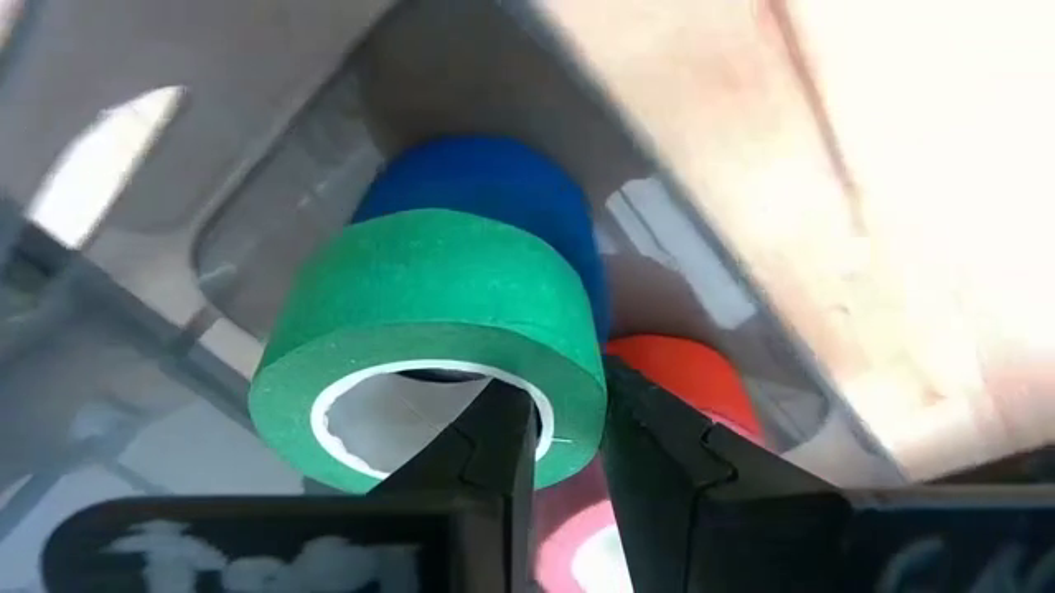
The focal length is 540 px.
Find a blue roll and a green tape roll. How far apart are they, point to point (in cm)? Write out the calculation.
Blue roll: at (482, 175), depth ≈ 11.2 cm
Green tape roll: at (437, 289), depth ≈ 8.0 cm
Difference in the image plane ≈ 2.4 cm
Depth difference = 11.2 - 8.0 = 3.2 cm
Total distance = sqrt(difference in the image plane^2 + depth difference^2) = sqrt(2.4^2 + 3.2^2) = 4.0 cm
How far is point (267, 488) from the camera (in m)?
0.208
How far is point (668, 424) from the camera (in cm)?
7.5
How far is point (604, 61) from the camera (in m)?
0.113
